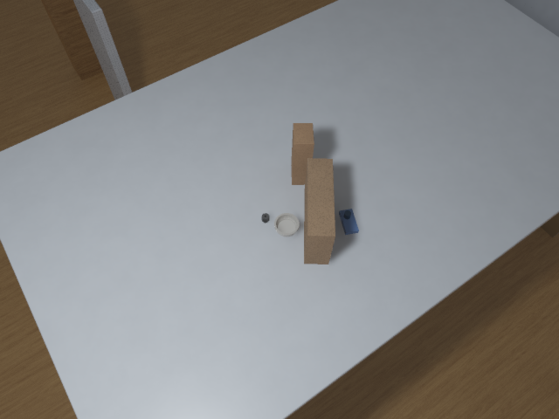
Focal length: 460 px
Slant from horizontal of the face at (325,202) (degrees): 0
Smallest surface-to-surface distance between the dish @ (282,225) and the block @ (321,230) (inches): 0.5
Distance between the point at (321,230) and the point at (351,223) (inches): 7.6
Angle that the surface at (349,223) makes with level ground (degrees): 1
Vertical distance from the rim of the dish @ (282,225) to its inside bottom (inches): 0.8
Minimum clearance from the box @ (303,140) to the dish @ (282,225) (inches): 4.2
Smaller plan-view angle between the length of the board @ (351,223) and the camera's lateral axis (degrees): 79
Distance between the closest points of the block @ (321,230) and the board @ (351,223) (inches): 1.2
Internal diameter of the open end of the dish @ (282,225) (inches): 2.2
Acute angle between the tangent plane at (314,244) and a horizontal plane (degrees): 90
